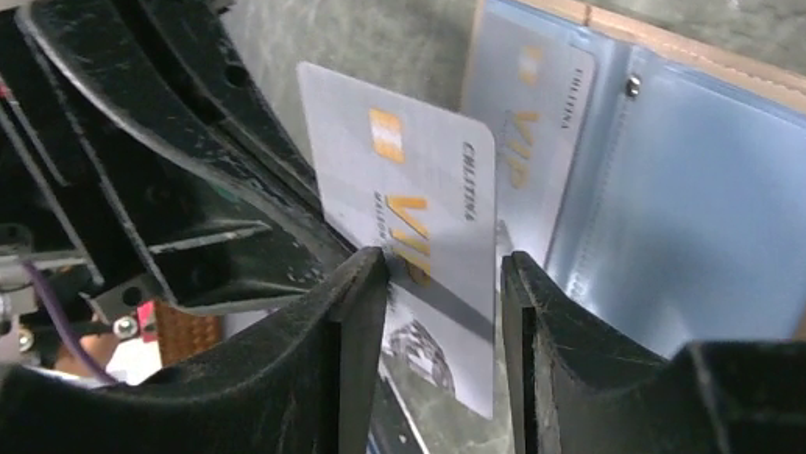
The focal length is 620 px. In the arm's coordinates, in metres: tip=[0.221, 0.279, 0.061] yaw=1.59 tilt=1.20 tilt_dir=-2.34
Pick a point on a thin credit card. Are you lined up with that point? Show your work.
Thin credit card: at (529, 83)
Spot straight below the gripper: (454, 253)
Offset right in the picture ≈ -0.030 m, after correcting for the viewing angle (in raw pixels, the point is right of the landing spot)
Offset up in the picture ≈ 0.042 m
Picture right, in the arm's axes = (cos(yaw), sin(yaw)) = (cos(1.59), sin(1.59)) = (-0.019, 1.000)
Picture up, in the arm's axes = (-sin(yaw), cos(yaw)) = (-1.000, -0.019)
Move = offset right × picture right + offset up × picture up = -0.030 × (-0.019, 1.000) + 0.042 × (-1.000, -0.019) = (-0.041, -0.031) m
Target = tip + move = (0.221, 0.279) + (-0.041, -0.031) = (0.180, 0.248) m
Length of the move = √((-0.041)² + (-0.031)²) = 0.051 m
Lined up (within 0.02 m)? 0.051 ≥ 0.02, so no
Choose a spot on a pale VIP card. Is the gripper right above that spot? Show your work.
Pale VIP card: at (404, 166)
Spot straight below the gripper: (454, 253)
Offset right in the picture ≈ 0.011 m, after correcting for the viewing angle (in raw pixels, the point is left of the landing spot)
Offset up in the picture ≈ 0.024 m
Picture right, in the arm's axes = (cos(yaw), sin(yaw)) = (cos(1.59), sin(1.59)) = (-0.019, 1.000)
Picture up, in the arm's axes = (-sin(yaw), cos(yaw)) = (-1.000, -0.019)
Move = offset right × picture right + offset up × picture up = 0.011 × (-0.019, 1.000) + 0.024 × (-1.000, -0.019) = (-0.024, 0.011) m
Target = tip + move = (0.221, 0.279) + (-0.024, 0.011) = (0.197, 0.290) m
Length of the move = √((-0.024)² + 0.011²) = 0.026 m
Lined up (within 0.02 m)? 0.026 ≥ 0.02, so no
